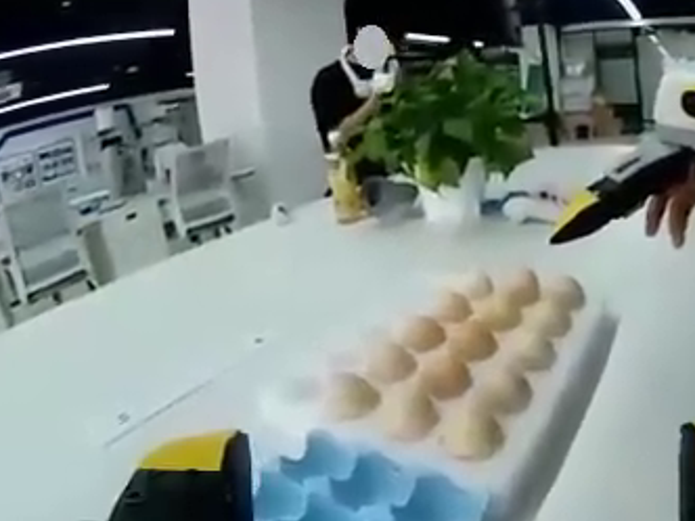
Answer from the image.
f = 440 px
(1) depth of pixel (415,394)
Solution: The depth is 0.31 metres.
(2) Determine whether pixel (185,101) or pixel (116,51) is closer to the camera.
Solution: Pixel (116,51).
(3) Where along the depth axis is pixel (539,423), counting from the camera?
Solution: 0.27 metres from the camera.
(4) camera to pixel (306,40) distance pls
Solution: Around 3.13 metres.
(5) Is pixel (331,47) further away from the camera than pixel (287,473)? (yes/no)
Solution: yes
(6) Now find how far pixel (185,101) is from pixel (415,394).
Solution: Straight line: 5.75 metres.
(7) Estimate the real-world distance between pixel (331,47) and pixel (116,51).
Solution: My estimate is 3.05 metres.
